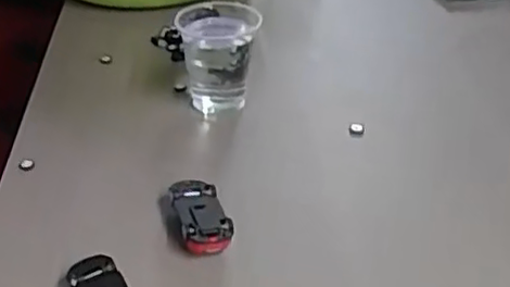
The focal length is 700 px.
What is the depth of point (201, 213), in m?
0.444
